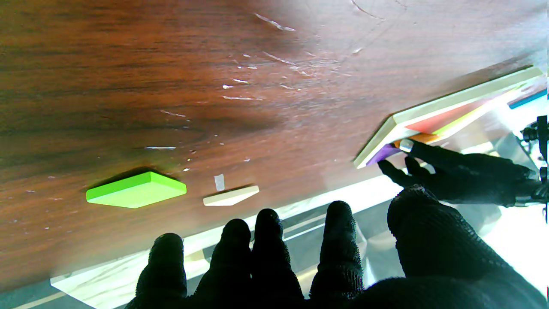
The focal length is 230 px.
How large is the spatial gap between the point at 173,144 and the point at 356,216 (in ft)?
2.100

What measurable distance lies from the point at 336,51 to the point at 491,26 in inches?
4.24

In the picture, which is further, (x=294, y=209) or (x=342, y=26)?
(x=294, y=209)

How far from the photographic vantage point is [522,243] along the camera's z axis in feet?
2.610

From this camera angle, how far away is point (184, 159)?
0.172 metres

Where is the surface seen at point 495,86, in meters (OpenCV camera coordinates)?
(0.221, -0.068, 0.228)

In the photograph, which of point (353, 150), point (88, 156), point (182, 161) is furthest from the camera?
point (353, 150)

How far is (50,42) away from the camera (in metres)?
0.069

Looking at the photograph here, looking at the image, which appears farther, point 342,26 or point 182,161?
point 182,161

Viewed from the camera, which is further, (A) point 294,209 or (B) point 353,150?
(A) point 294,209

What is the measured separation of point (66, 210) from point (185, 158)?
0.113 meters

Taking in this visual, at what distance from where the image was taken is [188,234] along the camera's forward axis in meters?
0.528

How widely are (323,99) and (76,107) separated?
0.427ft

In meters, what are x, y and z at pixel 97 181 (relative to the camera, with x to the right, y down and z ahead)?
(-0.118, 0.018, 0.159)

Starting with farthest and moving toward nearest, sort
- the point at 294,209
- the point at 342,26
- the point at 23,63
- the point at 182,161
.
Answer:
the point at 294,209 → the point at 182,161 → the point at 342,26 → the point at 23,63

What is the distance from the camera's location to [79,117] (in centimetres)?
10.1

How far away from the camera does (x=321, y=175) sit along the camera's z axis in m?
0.396

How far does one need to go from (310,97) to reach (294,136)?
0.054 metres

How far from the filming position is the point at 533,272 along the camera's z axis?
0.765 metres

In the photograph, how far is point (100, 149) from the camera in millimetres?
127

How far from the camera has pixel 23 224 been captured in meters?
0.184

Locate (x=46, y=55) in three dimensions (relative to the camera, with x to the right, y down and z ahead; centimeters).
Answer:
(-7.0, -3.1, 7.2)

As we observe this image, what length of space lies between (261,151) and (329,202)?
0.515 m
